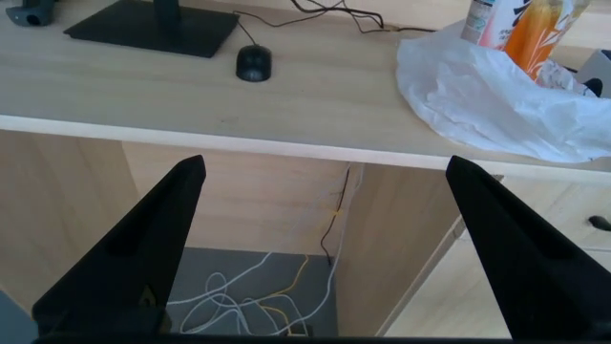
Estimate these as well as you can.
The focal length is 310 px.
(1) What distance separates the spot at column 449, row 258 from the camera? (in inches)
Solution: 20.0
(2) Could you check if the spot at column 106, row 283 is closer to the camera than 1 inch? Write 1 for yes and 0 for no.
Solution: 0
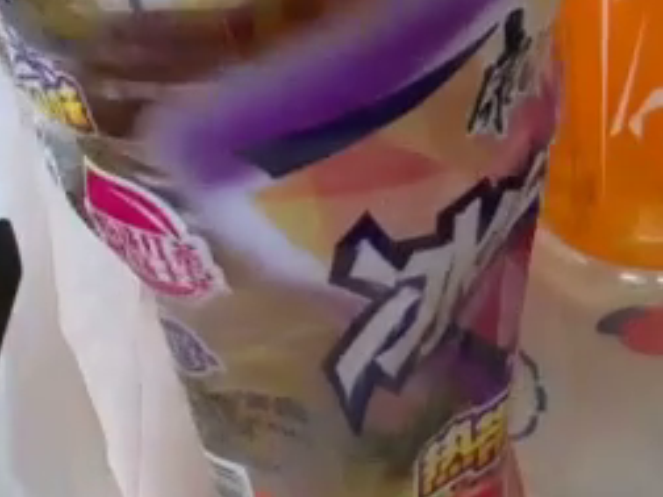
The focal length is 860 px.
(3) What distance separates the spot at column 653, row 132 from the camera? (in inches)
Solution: 7.5
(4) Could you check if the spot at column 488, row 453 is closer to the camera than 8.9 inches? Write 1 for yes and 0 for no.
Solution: 1
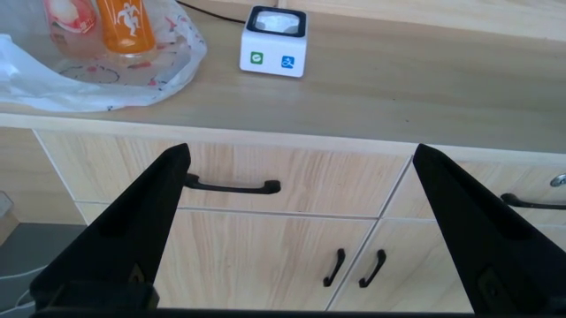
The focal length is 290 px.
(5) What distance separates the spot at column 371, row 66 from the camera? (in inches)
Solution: 19.8
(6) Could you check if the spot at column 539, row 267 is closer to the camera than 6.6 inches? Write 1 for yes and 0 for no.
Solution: 1
